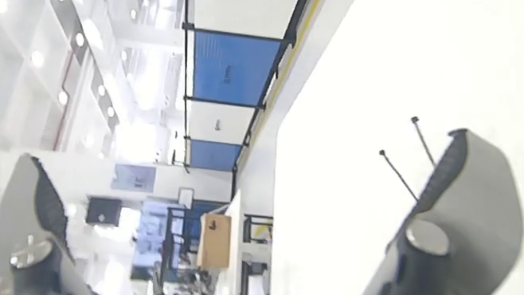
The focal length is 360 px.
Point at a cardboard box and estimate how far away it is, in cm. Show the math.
Pixel: (217, 228)
Edge pixels: (212, 268), (217, 215)
Size in the image = √((217 - 212)² + (268 - 215)²) = 53 px
Physical size ≈ 31.1 cm
Depth = focal length · physical size / size in the image = 360 · 31.1 / 53 = 211.2 cm
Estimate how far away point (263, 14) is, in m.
3.093
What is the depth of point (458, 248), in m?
0.079
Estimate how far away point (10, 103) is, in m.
4.360
